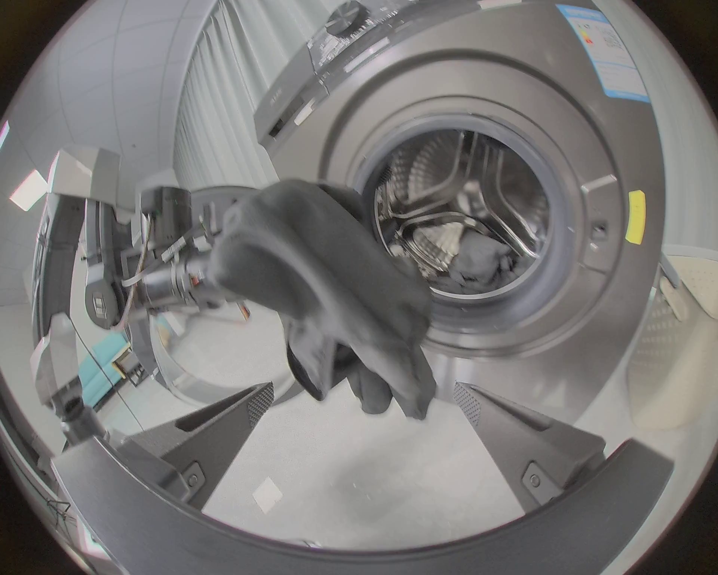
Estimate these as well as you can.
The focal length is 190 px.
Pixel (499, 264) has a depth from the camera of 35 cm.
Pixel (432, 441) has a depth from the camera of 40 cm.
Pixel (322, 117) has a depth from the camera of 23 cm.
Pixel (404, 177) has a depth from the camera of 51 cm.
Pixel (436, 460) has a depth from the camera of 35 cm.
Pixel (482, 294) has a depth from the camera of 33 cm.
